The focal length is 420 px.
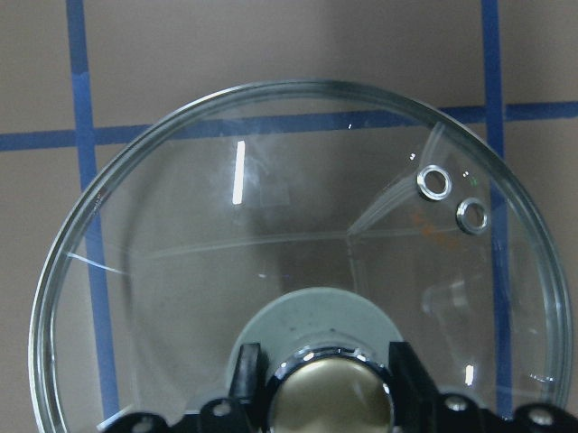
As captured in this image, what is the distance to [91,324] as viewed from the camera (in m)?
0.232

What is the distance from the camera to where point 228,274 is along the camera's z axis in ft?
0.766

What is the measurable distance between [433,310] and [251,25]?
18.8 centimetres

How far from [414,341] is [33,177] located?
0.228 meters

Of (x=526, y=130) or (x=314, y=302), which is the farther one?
(x=526, y=130)

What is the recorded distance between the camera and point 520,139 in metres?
0.230

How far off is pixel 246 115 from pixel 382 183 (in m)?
0.084

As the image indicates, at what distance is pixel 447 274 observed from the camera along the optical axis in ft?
0.781

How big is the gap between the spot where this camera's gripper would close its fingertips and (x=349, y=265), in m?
0.084

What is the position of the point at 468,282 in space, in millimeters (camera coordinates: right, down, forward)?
(100, 38, 239)

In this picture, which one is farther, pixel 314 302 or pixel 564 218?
pixel 564 218

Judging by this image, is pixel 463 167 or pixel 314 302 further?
pixel 463 167

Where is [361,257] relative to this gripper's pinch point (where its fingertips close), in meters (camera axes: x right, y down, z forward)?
(0.027, -0.035, 0.075)

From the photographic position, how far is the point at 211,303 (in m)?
0.234

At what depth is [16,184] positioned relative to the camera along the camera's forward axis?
0.221 m

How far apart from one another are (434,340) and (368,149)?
0.117 metres

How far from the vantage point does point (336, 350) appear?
13.0 centimetres

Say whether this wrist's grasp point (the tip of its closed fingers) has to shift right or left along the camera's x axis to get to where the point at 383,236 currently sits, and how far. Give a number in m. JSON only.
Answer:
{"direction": "right", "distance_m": 0.039}

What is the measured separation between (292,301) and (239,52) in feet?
0.453

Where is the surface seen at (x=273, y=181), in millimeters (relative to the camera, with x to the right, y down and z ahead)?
(-11, -19, 231)

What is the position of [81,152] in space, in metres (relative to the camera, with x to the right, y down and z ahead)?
(-0.112, -0.033, 0.222)

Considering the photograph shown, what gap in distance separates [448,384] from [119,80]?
25.1 centimetres

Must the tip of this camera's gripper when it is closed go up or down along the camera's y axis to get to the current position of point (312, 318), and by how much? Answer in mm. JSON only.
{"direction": "up", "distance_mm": 21}

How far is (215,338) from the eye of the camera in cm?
23.6

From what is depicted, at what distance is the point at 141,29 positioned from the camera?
0.723 ft
